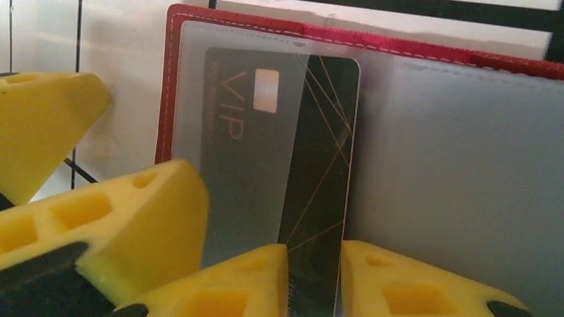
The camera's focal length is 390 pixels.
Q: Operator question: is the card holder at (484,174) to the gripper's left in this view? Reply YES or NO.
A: NO
